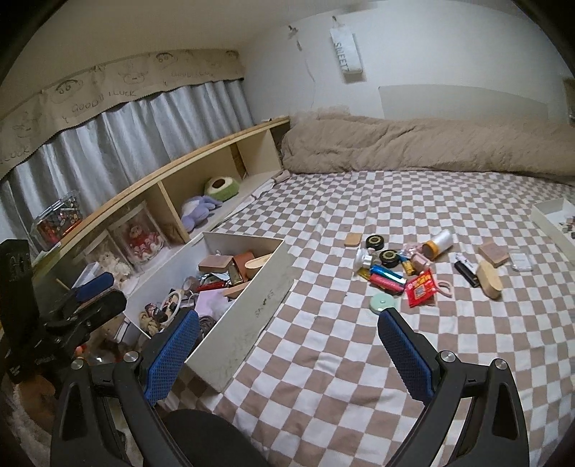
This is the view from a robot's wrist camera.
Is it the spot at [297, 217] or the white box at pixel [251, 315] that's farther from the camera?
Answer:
the spot at [297, 217]
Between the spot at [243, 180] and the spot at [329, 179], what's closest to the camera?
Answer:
the spot at [329, 179]
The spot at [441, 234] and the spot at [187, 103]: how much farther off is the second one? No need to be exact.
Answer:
19 in
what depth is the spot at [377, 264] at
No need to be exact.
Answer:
18 in
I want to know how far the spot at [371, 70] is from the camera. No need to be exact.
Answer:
35 in
